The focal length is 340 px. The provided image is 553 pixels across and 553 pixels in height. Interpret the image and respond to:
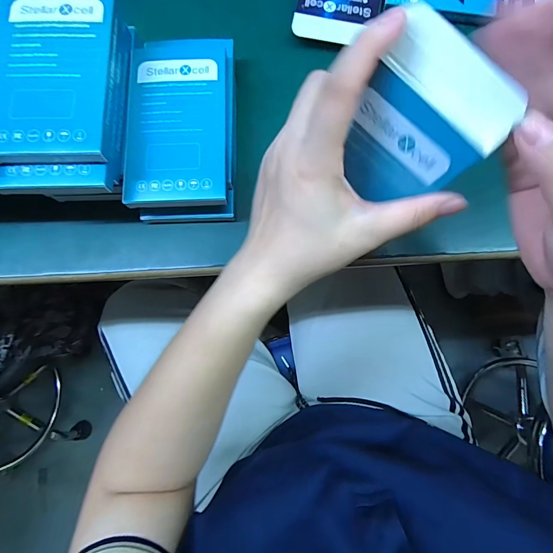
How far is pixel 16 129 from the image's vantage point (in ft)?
0.739

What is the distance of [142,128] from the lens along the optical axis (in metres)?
0.265

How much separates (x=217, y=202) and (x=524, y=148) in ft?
0.636

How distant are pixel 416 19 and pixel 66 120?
0.219 metres

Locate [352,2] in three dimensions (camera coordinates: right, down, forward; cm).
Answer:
(7.2, -25.9, 30.8)

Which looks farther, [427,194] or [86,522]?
[86,522]

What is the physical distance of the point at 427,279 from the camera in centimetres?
95.7

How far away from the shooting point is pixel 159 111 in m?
0.268

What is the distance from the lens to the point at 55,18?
240 mm

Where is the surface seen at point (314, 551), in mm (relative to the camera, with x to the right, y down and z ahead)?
(23, 165, 217)

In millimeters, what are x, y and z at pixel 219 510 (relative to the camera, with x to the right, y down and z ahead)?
(-40, 164, 254)

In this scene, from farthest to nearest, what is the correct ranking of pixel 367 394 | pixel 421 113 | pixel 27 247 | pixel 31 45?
pixel 367 394
pixel 27 247
pixel 31 45
pixel 421 113

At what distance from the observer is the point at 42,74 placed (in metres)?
0.233

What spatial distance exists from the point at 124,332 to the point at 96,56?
15.92 inches

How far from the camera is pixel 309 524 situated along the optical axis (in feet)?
0.768

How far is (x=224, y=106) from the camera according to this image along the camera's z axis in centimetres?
26.9

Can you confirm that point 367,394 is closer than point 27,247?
No

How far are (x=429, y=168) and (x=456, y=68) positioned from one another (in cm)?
4.8

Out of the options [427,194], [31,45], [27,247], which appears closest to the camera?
[427,194]

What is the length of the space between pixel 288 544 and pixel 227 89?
1.085 ft

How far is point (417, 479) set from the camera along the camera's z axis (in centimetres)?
24.4

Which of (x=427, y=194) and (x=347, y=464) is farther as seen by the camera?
(x=347, y=464)
